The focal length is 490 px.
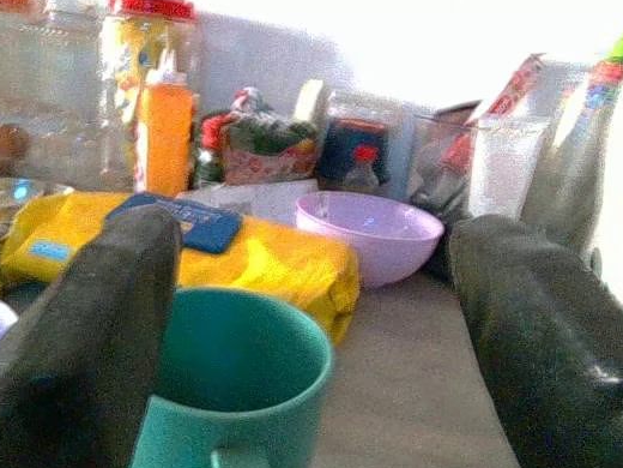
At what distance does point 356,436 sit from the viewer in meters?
0.260

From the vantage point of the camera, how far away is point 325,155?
0.545m

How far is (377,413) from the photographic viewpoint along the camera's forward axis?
0.919ft

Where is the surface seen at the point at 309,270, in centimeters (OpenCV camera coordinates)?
(-0.2, 2.3, 31.6)

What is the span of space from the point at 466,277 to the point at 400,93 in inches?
20.03

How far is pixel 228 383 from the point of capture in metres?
0.227

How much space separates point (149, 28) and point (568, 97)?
471 millimetres

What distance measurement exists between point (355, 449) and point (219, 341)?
3.62 inches

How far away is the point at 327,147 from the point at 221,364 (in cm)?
36.4

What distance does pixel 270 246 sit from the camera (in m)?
0.341

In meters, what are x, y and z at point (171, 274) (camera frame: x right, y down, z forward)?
(-0.026, 0.007, 0.088)

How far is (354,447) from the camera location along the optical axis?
25.2 centimetres

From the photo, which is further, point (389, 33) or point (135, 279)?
point (389, 33)

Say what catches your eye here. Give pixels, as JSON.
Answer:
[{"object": "lilac bowl", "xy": [370, 234]}, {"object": "yellow wipes pack", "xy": [182, 246]}]

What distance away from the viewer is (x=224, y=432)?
0.472 ft

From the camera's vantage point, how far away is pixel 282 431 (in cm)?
15.5

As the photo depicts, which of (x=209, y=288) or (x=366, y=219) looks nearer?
(x=209, y=288)

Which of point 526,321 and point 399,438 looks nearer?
point 526,321
